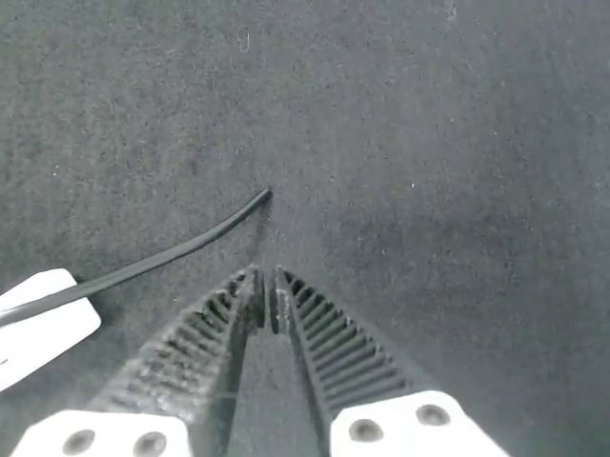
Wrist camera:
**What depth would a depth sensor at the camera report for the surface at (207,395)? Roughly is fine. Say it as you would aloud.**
eight centimetres

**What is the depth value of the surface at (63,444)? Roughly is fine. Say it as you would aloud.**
seven centimetres

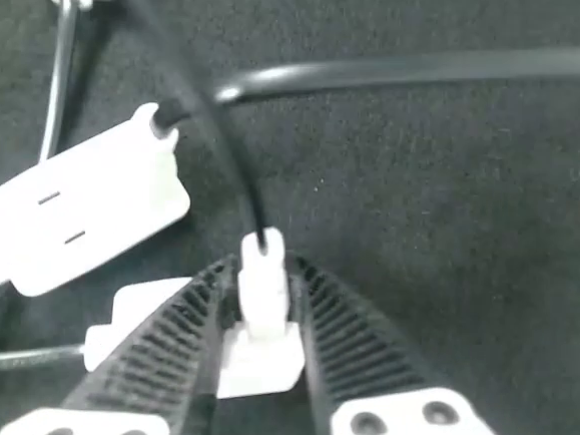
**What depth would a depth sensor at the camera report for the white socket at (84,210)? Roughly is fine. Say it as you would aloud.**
twelve centimetres

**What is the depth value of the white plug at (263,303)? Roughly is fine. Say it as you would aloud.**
twelve centimetres

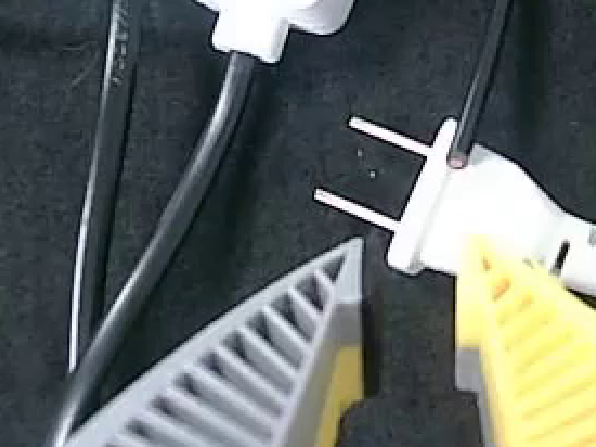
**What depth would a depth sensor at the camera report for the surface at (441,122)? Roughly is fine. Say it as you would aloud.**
sixteen centimetres

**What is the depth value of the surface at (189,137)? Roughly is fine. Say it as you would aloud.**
eighteen centimetres

